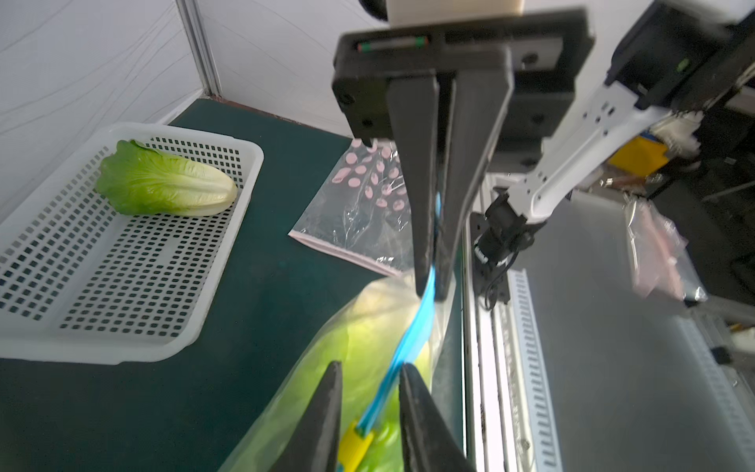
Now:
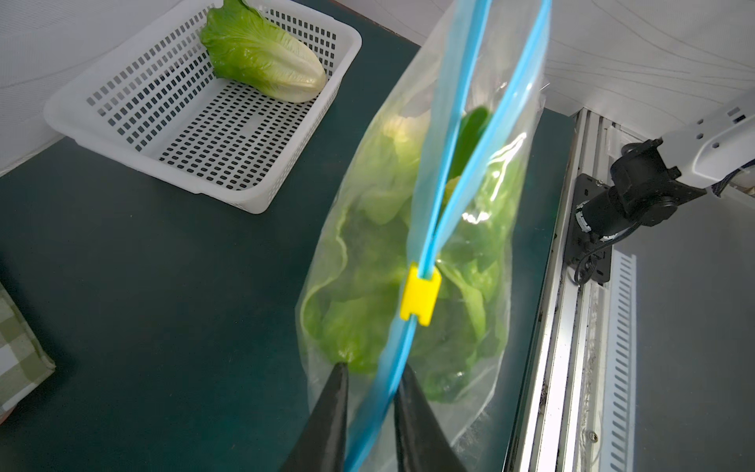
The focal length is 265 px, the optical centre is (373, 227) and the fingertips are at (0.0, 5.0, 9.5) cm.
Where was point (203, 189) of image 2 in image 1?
[124, 356]
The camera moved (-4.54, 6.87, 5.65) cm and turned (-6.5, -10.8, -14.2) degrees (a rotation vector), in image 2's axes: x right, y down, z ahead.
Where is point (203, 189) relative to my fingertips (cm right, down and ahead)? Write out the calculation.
In image 1: (124, 356)
Lens distortion: small, but non-square pixels can throw off triangulation
Depth by eye ≈ 27.3 cm
Right of the camera ≈ -17.6 cm
Down from the camera ≈ -3.7 cm
Offset = (right, down, depth) − fingertips = (-17.6, -3.7, 27.3) − (0.0, 5.0, 9.5) = (-17.6, -8.7, 17.8) cm
Is that point where the fingertips would close? no
